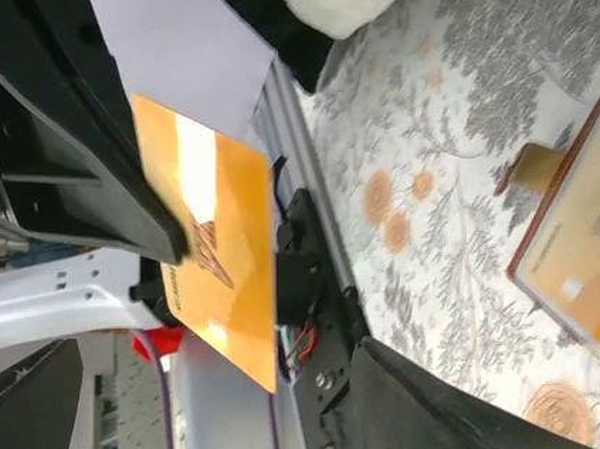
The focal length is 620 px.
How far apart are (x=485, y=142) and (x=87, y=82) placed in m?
0.238

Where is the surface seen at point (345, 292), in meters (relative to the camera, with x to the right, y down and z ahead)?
(0.034, 0.053, 0.483)

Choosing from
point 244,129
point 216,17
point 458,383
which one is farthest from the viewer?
point 244,129

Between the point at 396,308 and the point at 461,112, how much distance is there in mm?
131

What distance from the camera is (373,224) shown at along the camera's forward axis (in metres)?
0.460

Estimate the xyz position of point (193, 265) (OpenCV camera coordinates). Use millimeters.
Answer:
(-32, 12, 181)

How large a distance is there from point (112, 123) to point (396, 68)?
307 millimetres

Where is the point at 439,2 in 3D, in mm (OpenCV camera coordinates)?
(88, -143, 422)

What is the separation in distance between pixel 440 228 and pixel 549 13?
127 millimetres

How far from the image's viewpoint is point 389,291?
0.430 meters

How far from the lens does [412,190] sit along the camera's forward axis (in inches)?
16.51

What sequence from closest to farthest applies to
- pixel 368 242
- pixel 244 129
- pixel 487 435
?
pixel 487 435 → pixel 368 242 → pixel 244 129

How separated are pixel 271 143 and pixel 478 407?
0.604m

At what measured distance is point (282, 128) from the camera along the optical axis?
655 millimetres

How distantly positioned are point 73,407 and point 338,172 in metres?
0.410

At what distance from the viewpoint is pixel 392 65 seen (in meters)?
0.464

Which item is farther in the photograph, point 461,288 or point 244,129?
point 244,129

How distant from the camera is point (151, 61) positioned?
2.214 ft

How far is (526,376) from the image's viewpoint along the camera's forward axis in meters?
0.308

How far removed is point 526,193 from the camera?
32.6 cm

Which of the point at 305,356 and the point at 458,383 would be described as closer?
the point at 458,383

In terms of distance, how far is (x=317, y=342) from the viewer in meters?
0.503

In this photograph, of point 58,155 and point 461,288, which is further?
point 461,288
